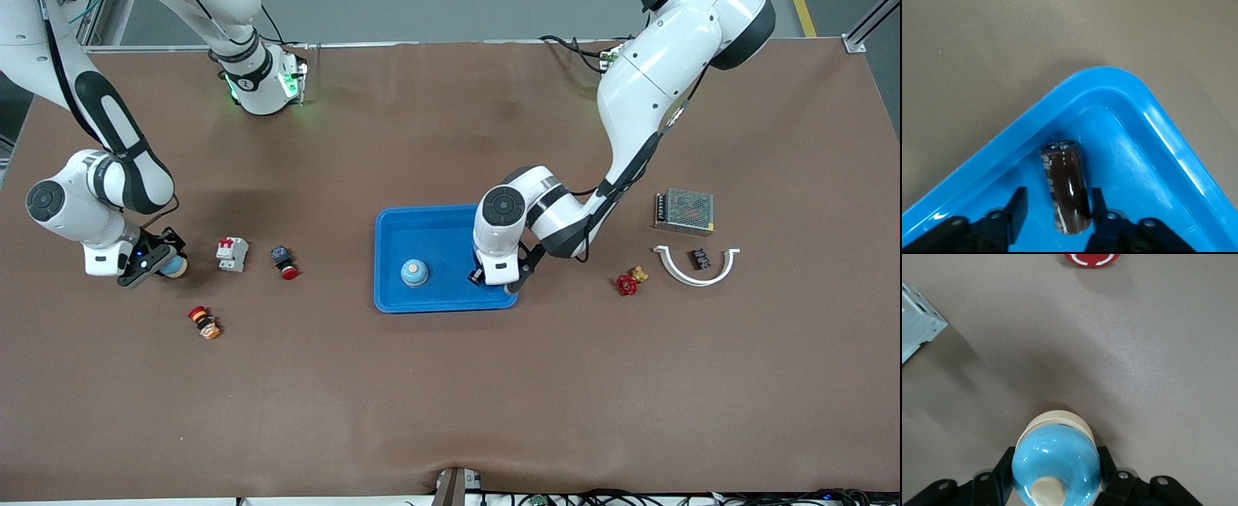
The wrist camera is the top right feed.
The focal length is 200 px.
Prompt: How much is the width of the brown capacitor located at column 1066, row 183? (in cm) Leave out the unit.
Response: 2.3

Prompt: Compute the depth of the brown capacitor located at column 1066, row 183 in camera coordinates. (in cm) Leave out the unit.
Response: 13.3

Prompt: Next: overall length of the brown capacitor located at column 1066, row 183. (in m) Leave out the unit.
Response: 0.064

